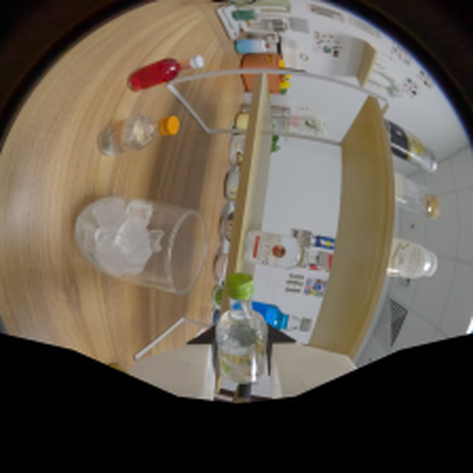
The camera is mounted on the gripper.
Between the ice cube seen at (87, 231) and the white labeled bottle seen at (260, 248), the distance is 6.7 inches.
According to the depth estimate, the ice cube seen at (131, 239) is 4.2 inches from the camera.
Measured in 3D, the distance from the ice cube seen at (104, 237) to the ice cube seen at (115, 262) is 0.8 inches.
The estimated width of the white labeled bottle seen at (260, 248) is 1.4 inches.
